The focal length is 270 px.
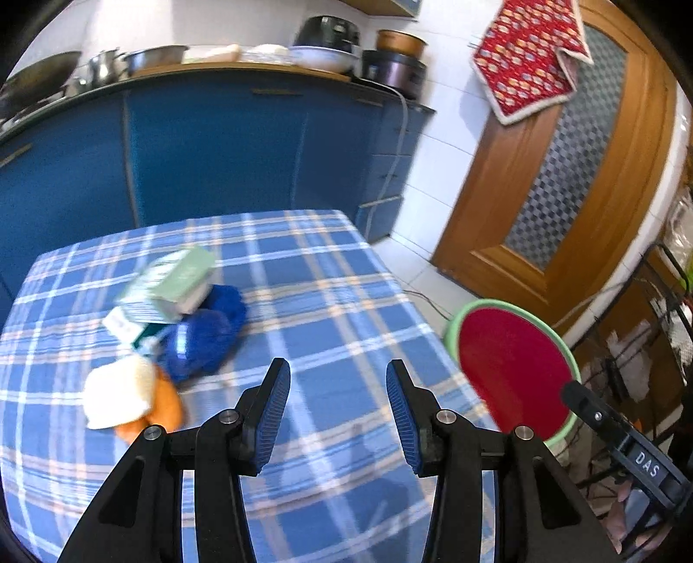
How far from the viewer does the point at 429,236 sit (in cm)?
138.8

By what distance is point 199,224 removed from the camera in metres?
0.345

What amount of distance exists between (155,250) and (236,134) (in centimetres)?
39.1

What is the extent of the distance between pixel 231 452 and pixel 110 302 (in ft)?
0.901

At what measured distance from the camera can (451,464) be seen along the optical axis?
0.055 m

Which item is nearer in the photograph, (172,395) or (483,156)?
(172,395)

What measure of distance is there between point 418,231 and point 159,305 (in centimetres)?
143.2

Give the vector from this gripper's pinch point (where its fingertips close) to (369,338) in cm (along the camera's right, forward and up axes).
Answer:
(2.8, 12.5, -0.6)

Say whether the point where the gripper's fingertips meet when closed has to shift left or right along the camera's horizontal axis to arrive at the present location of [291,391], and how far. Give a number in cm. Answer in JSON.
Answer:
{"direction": "left", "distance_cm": 3.9}

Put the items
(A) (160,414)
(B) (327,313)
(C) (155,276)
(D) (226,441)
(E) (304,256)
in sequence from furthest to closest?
(E) (304,256) > (B) (327,313) > (C) (155,276) > (A) (160,414) > (D) (226,441)

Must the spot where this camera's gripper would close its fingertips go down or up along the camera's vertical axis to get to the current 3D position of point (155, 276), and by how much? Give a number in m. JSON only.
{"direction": "up", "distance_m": 0.050}

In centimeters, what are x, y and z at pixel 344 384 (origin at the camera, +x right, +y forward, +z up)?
(0.4, 21.5, -7.4)

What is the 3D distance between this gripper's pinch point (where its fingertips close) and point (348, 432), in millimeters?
88

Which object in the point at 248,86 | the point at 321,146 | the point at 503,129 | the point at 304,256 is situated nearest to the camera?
the point at 304,256

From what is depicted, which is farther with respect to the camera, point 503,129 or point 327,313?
point 503,129

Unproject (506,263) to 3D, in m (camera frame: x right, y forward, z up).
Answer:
(0.798, 1.102, 0.152)

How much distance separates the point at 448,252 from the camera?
4.208ft

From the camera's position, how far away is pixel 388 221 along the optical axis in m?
1.399

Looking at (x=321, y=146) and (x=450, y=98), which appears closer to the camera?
(x=321, y=146)

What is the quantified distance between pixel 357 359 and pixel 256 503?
0.149 m

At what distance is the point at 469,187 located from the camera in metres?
1.056

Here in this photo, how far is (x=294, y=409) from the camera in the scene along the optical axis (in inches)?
7.52

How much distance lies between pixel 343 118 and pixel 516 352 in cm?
80.5

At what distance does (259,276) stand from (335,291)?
8.6 cm

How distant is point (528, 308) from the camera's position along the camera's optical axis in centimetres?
110.7

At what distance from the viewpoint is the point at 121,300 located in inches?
6.63

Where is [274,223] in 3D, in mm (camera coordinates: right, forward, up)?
(-97, 377, 106)
